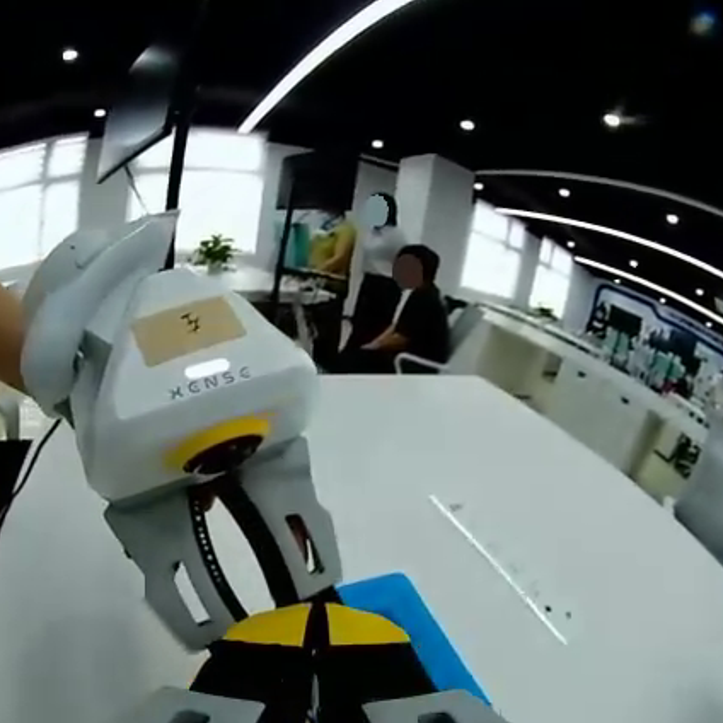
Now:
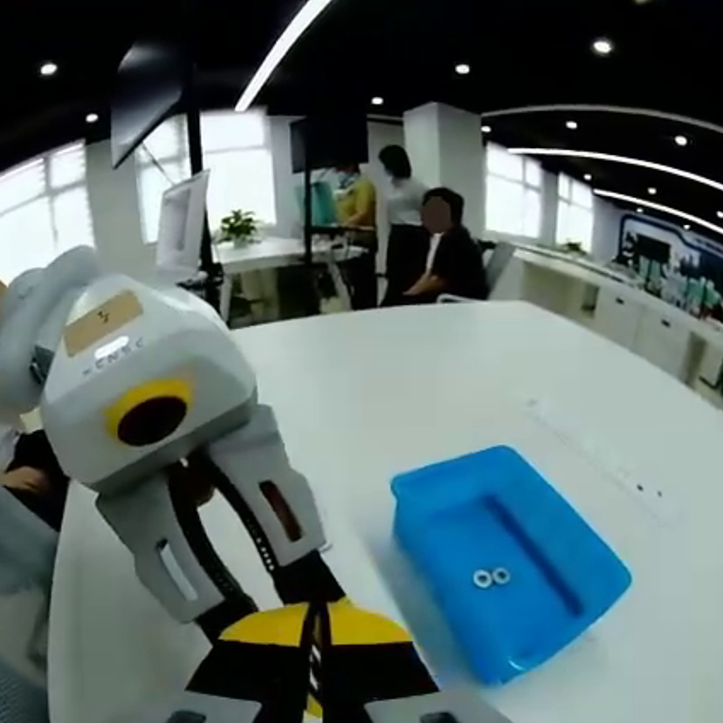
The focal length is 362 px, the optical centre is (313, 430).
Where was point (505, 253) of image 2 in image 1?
[474, 315]
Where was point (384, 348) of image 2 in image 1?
[319, 426]
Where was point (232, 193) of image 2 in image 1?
[216, 216]
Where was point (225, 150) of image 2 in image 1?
[220, 170]
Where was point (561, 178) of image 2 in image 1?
[545, 242]
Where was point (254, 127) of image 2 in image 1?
[253, 151]
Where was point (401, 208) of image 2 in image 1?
[378, 257]
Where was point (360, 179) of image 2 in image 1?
[343, 223]
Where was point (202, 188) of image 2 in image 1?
[169, 228]
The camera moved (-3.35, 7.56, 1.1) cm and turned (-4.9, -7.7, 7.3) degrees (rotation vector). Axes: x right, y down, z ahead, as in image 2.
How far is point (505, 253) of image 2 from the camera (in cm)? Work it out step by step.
Same point in image 1: (474, 315)
Lens distortion: too large to triangulate
Depth by eye ≈ 164.7 cm
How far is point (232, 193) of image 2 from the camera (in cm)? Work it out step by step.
Same point in image 1: (216, 216)
Lens distortion: too large to triangulate
Depth by eye ≈ 346.3 cm
